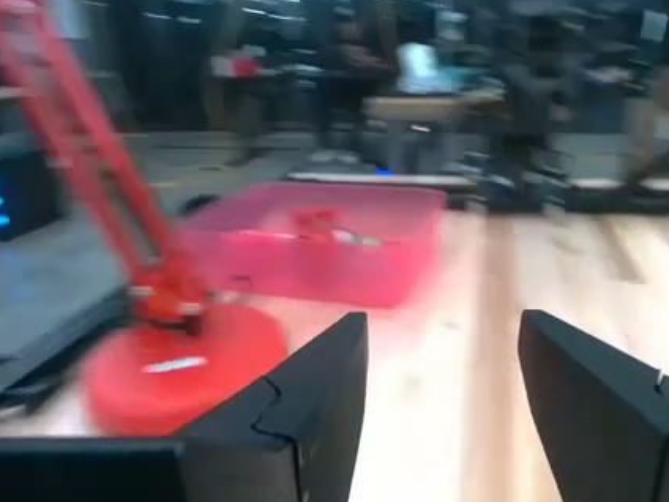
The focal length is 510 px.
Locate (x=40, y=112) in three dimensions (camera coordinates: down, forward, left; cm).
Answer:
(-9.0, 35.7, 18.9)

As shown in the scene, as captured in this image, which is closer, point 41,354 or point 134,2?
point 41,354

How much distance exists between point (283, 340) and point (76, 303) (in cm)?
251.4

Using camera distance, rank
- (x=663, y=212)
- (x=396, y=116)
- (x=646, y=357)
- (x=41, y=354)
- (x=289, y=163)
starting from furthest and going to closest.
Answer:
(x=289, y=163), (x=396, y=116), (x=663, y=212), (x=41, y=354), (x=646, y=357)

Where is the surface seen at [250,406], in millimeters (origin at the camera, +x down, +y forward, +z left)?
(20, 66, 10)

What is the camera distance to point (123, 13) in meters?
5.461

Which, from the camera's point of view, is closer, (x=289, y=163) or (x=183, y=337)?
(x=183, y=337)

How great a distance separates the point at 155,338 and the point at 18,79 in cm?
19.7

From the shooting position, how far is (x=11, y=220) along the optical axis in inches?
143.59

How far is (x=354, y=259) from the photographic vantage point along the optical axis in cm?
49.0

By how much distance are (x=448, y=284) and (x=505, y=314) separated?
0.080 meters

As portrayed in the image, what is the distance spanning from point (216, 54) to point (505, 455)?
5.426 m

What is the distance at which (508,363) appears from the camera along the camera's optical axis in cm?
39.3

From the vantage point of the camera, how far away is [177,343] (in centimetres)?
41.9

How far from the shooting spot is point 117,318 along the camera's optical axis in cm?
49.1

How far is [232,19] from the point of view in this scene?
4970 mm

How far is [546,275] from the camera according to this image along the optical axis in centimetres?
52.1

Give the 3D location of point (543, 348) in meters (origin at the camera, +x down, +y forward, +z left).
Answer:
(0.017, 0.087, -0.037)

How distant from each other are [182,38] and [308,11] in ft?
4.881

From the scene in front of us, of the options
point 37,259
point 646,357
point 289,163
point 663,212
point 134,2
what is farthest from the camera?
point 134,2

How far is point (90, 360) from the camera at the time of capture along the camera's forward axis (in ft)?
1.396

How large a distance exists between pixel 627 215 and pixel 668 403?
70.4 centimetres
